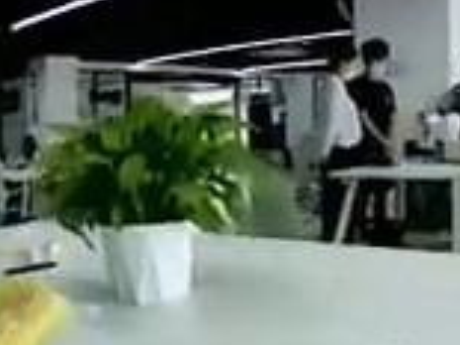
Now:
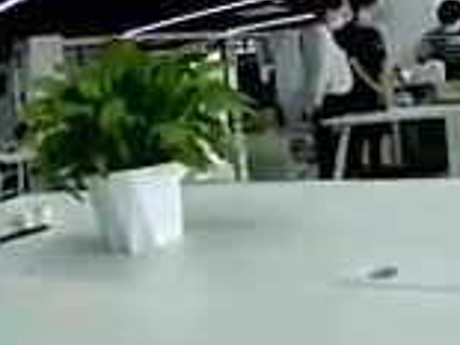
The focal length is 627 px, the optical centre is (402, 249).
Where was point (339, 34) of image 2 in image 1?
[352, 85]
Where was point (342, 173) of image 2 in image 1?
[347, 228]
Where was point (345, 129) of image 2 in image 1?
[352, 182]
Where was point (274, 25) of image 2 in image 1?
[289, 67]
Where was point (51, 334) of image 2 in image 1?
out of view
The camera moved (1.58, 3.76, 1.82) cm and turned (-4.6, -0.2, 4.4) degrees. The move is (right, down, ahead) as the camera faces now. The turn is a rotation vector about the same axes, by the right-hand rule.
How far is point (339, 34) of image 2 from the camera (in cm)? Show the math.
Same point in image 1: (352, 85)
Lens distortion: too large to triangulate
Depth ≈ 397.8 cm
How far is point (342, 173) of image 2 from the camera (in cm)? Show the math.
Same point in image 1: (347, 228)
Lens distortion: small
Without the rotation = (347, 228) rotated by (4.6, 0.2, -4.4) degrees = (346, 182)
Parallax in y = 182 - 173 = 9 px, too small to triangulate
Depth ≈ 387.9 cm
